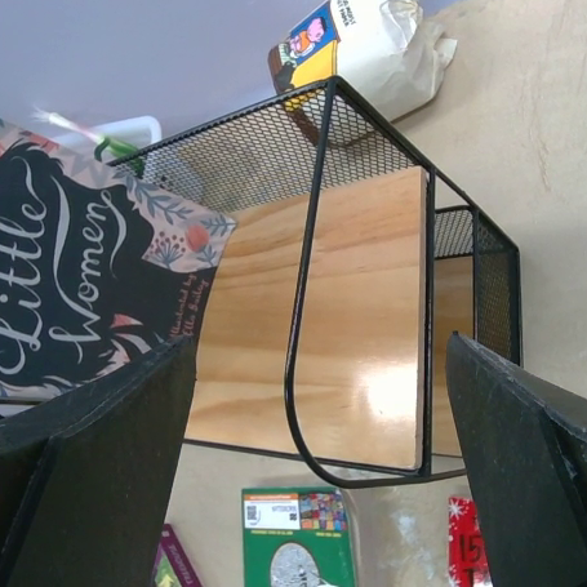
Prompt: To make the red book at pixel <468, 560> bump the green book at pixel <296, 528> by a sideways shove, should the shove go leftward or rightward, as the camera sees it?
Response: leftward

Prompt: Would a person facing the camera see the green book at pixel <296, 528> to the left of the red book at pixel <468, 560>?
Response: no

